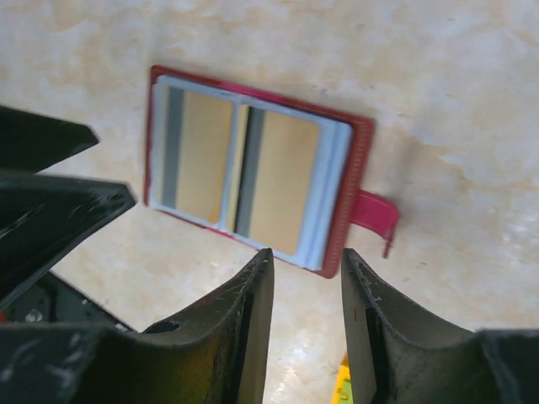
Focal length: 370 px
1. Is the target, the red cover at x=363, y=125, left or right of where the fingers are?
right
2. In the direction the gripper is pointing, how far off is the red cover at x=363, y=125? Measure in m. Just the number.
0.086
